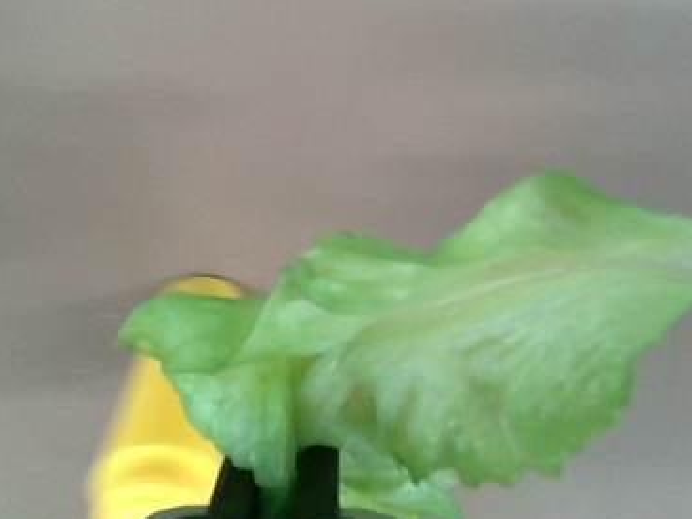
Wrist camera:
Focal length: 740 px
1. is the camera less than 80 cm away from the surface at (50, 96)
yes
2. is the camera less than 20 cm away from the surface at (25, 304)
no
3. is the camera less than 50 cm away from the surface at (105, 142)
yes
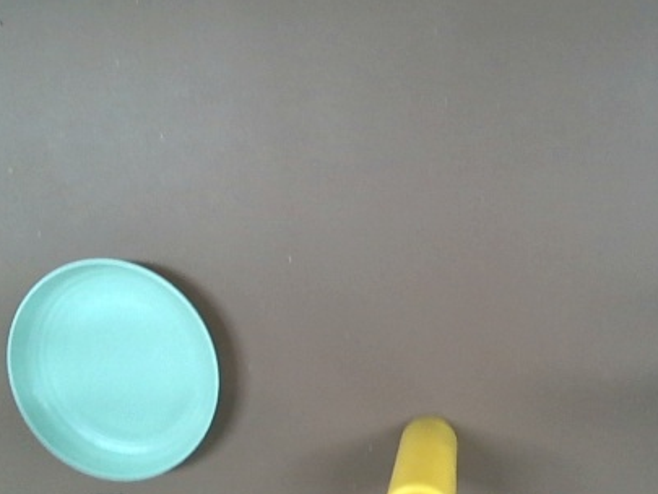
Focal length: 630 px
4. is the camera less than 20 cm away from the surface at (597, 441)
no
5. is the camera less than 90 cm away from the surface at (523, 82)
yes
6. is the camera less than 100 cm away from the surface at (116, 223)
yes
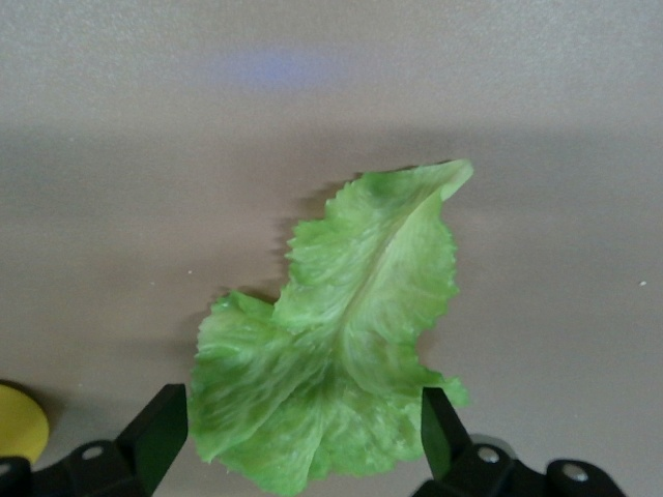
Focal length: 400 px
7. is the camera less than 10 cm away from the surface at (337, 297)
no
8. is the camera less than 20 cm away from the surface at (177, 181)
yes
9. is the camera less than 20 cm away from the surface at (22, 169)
yes
